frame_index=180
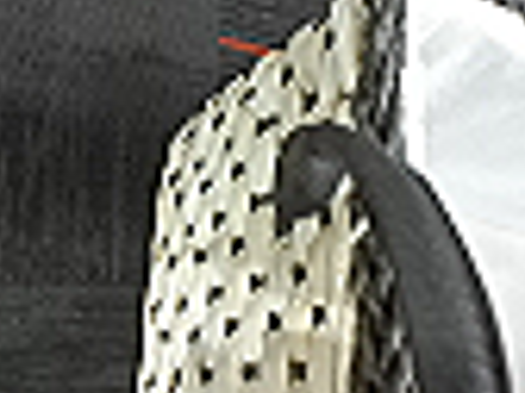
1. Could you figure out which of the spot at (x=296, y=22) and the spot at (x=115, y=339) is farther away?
spot at (x=296, y=22)
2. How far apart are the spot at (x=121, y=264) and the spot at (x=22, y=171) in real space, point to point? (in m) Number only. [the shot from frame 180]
0.117
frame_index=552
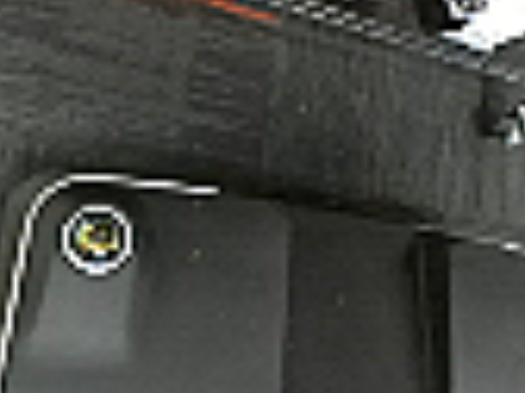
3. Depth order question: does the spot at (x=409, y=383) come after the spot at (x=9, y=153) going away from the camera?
no
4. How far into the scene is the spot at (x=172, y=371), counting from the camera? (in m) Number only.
0.460
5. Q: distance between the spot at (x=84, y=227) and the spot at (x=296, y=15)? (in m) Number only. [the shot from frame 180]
0.335
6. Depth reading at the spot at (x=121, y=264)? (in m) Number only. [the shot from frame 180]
0.522
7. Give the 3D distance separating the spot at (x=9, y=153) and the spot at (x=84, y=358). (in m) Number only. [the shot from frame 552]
0.353
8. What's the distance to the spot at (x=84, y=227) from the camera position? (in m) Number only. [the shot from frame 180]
0.507
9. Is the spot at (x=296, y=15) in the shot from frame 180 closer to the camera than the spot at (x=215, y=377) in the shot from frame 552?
no
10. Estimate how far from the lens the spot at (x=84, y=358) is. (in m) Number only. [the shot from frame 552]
0.440
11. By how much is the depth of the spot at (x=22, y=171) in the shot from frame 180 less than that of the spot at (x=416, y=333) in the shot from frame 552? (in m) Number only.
0.108
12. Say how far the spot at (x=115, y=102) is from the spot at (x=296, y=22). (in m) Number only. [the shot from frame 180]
0.236
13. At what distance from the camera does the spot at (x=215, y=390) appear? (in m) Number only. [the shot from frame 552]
0.470
